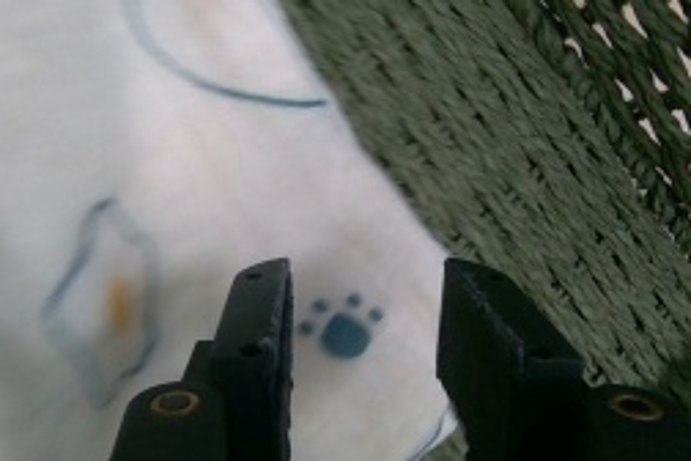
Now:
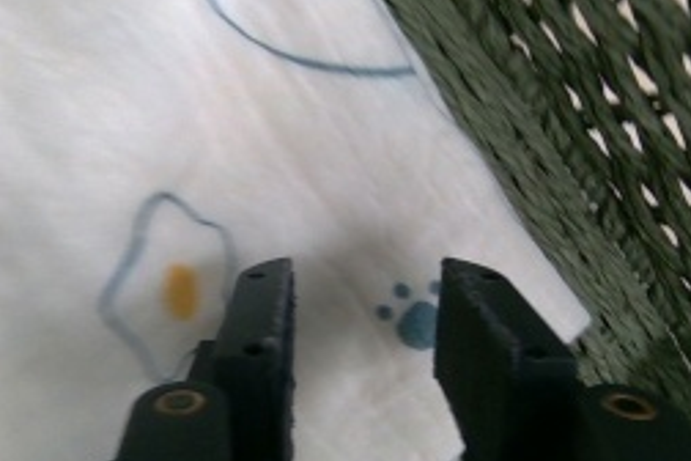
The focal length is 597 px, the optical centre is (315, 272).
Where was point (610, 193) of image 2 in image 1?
[658, 178]
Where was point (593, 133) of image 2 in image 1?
[643, 122]
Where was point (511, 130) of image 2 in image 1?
[567, 122]
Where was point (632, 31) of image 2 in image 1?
[681, 23]
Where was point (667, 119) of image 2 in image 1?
out of view
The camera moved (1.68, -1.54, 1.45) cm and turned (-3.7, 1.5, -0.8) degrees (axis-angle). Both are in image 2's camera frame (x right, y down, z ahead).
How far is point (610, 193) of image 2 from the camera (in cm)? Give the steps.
In image 1: (658, 178)
Lens distortion: small
With the camera's turn undone = (658, 178) rotated by (3.7, -1.5, 0.8) degrees = (643, 144)
Shift in y = 144 - 193 = -49 px
Pixels from centre = 144 - 272 = -128 px
Depth = (focal length · move down - pixels from centre · move ahead) / shift = (597 · (-1.54) - (-128) · 1.45) / (-49) = (-919.38 - (-185.6)) / (-49) = -733.78 / (-49) = 15.0 cm
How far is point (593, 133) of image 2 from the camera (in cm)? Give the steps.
In image 1: (643, 122)
Lens distortion: small
With the camera's turn undone = (643, 122) rotated by (3.7, -1.5, 0.8) degrees = (631, 87)
Shift in y = 87 - 133 = -46 px
Pixels from centre = 87 - 272 = -185 px
Depth = (focal length · move down - pixels from centre · move ahead) / shift = (597 · (-1.54) - (-185) · 1.45) / (-46) = (-919.38 - (-268.25)) / (-46) = -651.13 / (-46) = 14.2 cm
